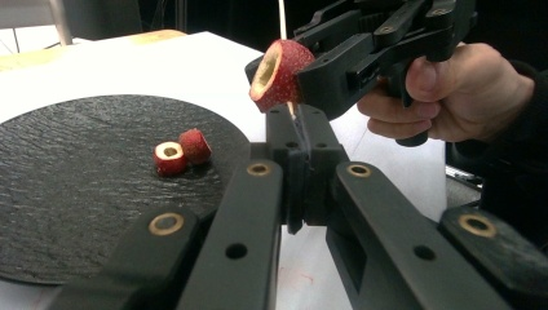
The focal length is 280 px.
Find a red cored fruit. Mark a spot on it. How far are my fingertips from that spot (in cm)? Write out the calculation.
Where the fingertips would meet: pixel (286, 142), depth ≈ 10.8 cm
Red cored fruit: pixel (193, 142), depth ≈ 23.1 cm
Ahead = object depth - fingertip depth = 23.1 - 10.8 = 12.3 cm
Right of the fingertips ≈ -7.1 cm
Down from the fingertips ≈ -0.6 cm
Distance = √(ahead² + right² + down²) = √(12.3² + (-7.1)² + (-0.6)²) = 14.2 cm
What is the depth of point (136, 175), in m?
0.23
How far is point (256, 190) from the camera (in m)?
0.07
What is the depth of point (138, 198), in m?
0.21
